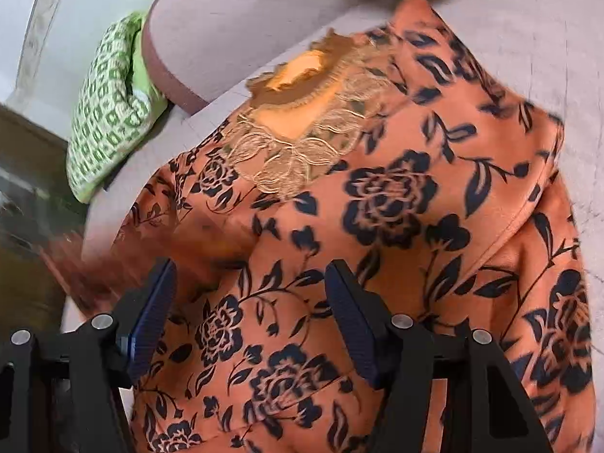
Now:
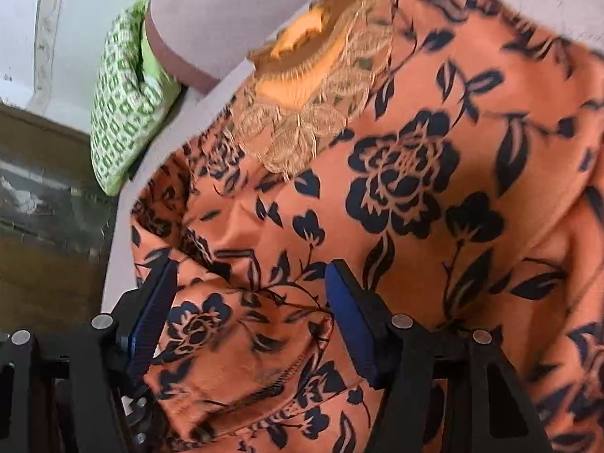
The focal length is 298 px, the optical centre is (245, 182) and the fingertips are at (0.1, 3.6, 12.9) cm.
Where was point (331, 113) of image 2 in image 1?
[324, 146]
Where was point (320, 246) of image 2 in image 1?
[315, 256]
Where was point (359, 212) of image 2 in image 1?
[352, 228]
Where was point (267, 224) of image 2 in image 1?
[262, 238]
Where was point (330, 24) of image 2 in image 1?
[328, 66]
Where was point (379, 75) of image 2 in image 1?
[371, 118]
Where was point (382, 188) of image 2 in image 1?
[373, 209]
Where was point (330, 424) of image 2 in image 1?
[323, 413]
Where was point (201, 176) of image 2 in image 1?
[193, 192]
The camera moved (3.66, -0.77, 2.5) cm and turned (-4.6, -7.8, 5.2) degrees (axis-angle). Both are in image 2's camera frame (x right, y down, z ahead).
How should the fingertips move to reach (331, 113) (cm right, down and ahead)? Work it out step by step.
In image 1: (324, 146)
Lens distortion: small
With the camera's turn undone = (324, 146) rotated by (4.6, 7.8, -5.2) degrees = (366, 110)
Parallax in x = 366 - 331 = 35 px
Pixels from centre = 366 - 245 = 121 px
Depth = (focal length × move right - pixels from centre × move ahead) / parallax = (298 × 3.66 - 121 × 2.5) / 35 = (1090.68 - 302.5) / 35 = 788.18 / 35 = 22.5 cm
Right of the camera ≈ 6.8 cm
Down from the camera ≈ -5.4 cm
From the fingertips = (right, down, depth) - fingertips = (6.8, -5.4, 22.5) - (0.1, 3.6, 12.9) = (6.7, -9.0, 9.6) cm
Between the fingers? no
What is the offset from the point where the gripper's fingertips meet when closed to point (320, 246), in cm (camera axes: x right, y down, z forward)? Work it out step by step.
In image 1: (315, 256)
Lens distortion: small
With the camera's turn undone = (315, 256) rotated by (4.6, 7.8, -5.2) degrees = (364, 225)
Parallax in x = 364 - 320 = 44 px
Pixels from centre = 364 - 245 = 119 px
Depth = (focal length × move right - pixels from centre × move ahead) / parallax = (298 × 3.66 - 119 × 2.5) / 44 = (1090.68 - 297.5) / 44 = 793.18 / 44 = 18.0 cm
Right of the camera ≈ 4.7 cm
Down from the camera ≈ 4.0 cm
From the fingertips = (right, down, depth) - fingertips = (4.7, 4.0, 18.0) - (0.1, 3.6, 12.9) = (4.6, 0.4, 5.1) cm
Between the fingers? no
